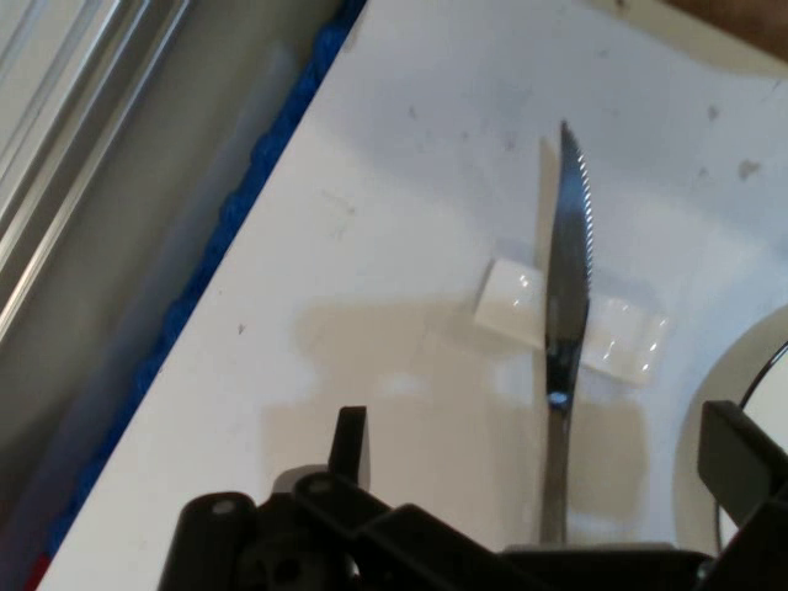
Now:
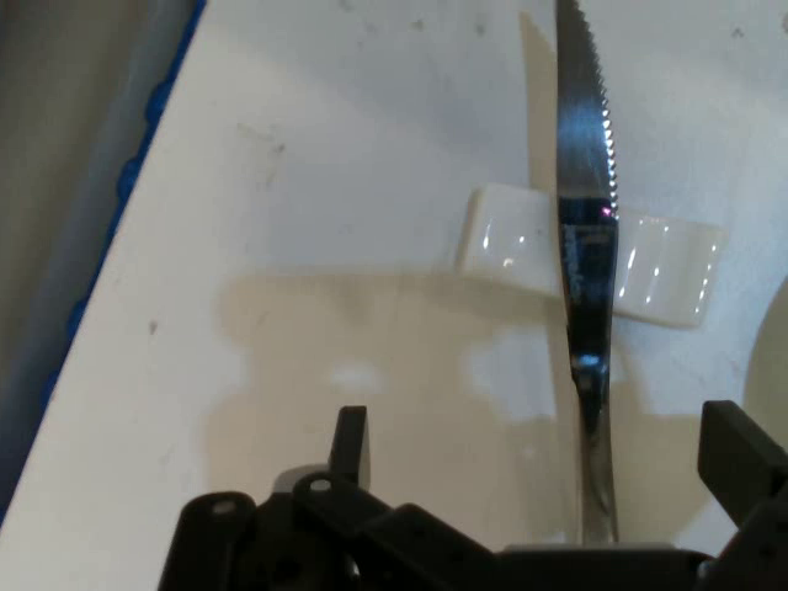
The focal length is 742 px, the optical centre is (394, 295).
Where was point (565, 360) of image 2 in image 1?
[541, 395]
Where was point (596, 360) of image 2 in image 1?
[565, 397]
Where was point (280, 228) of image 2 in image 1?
[344, 269]
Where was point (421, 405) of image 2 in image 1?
[431, 416]
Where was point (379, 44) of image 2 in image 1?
[436, 145]
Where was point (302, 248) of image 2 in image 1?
[359, 286]
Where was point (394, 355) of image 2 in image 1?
[416, 375]
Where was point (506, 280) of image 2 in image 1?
[505, 330]
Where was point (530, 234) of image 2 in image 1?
[527, 299]
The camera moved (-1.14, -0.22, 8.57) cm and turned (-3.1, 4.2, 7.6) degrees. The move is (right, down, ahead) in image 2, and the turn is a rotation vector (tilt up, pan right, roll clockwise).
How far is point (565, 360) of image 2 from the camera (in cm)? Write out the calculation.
In image 1: (541, 395)
Lens distortion: small
With the camera's turn undone = (541, 395) rotated by (3.1, -4.2, -7.6) degrees = (494, 337)
Shift in x = 494 - 565 = -71 px
Pixels from centre = 494 - 394 = 100 px
Depth = (focal length * move right - pixels from centre * move ahead) / shift = (742 * (-1.14) - 100 * 8.57) / (-71) = (-845.88 - 857) / (-71) = -1702.88 / (-71) = 24.0 cm
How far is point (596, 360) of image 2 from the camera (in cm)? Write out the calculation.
In image 1: (565, 397)
Lens distortion: small
With the camera's turn undone = (565, 397) rotated by (3.1, -4.2, -7.6) degrees = (517, 336)
Shift in x = 517 - 596 = -79 px
Pixels from centre = 517 - 394 = 123 px
Depth = (focal length * move right - pixels from centre * move ahead) / shift = (742 * (-1.14) - 123 * 8.57) / (-79) = (-845.88 - 1054.11) / (-79) = -1899.99 / (-79) = 24.1 cm
